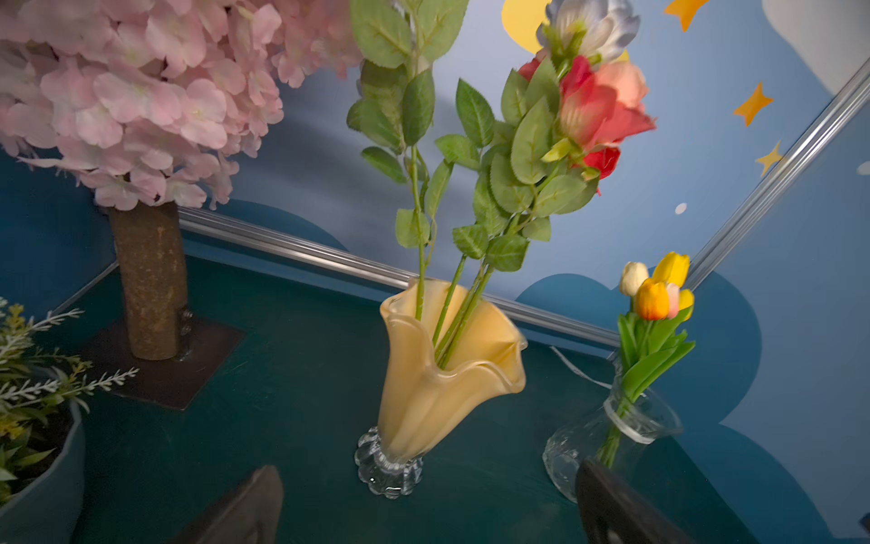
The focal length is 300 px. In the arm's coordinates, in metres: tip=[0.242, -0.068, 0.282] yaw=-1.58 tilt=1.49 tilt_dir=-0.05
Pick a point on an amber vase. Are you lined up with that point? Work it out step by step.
Amber vase: pixel (442, 377)
Spot straight below the gripper: below the image
Gap right in the image ≈ 0.048 m
Gap up in the image ≈ 0.123 m
Image right, in the arm's axes = (cos(yaw), sin(yaw)) = (cos(-1.58), sin(-1.58)) = (-0.009, -1.000)
Image up, in the arm's axes = (-sin(yaw), cos(yaw)) = (1.000, -0.009)
Move = gap right * image right + gap up * image up = 0.048 * (-0.009, -1.000) + 0.123 * (1.000, -0.009) = (0.123, -0.049) m
New position = tip + move = (0.242, -0.068) + (0.123, -0.049) = (0.365, -0.117) m
Distance to move = sqrt(0.123^2 + (-0.049)^2) = 0.132 m
Lined up (within 0.02 m)? 0.132 >= 0.02, so no
